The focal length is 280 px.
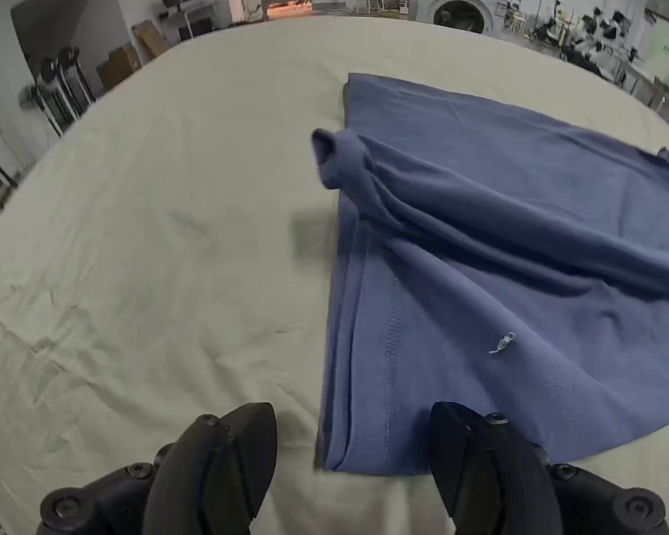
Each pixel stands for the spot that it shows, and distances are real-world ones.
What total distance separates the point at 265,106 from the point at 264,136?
5.9 cm

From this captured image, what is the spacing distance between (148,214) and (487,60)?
0.505 metres

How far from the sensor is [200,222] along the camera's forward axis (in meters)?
0.155

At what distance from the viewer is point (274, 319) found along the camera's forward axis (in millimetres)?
127

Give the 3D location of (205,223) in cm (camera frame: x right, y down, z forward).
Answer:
(-7.8, -2.7, 15.4)

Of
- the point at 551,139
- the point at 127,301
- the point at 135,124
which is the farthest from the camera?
the point at 135,124

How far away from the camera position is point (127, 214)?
0.547 ft

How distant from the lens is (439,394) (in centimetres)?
13.7

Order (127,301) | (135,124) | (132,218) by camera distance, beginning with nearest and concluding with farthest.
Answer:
(127,301)
(132,218)
(135,124)

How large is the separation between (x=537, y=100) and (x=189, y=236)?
1.388 feet

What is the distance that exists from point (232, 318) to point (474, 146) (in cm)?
20.9

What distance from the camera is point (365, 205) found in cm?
14.8

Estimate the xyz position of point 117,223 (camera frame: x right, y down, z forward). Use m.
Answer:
(-0.161, -0.035, 0.163)

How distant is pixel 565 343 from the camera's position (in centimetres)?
14.5

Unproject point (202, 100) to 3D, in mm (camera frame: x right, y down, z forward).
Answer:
(-154, -194, 260)

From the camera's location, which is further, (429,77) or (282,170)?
(429,77)

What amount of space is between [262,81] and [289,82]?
3.8 cm

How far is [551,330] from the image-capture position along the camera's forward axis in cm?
14.9

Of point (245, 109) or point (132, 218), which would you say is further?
point (245, 109)

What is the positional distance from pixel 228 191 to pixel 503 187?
0.612 feet

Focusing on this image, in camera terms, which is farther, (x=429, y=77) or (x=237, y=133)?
(x=429, y=77)

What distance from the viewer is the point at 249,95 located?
25.0 cm

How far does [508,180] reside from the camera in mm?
169
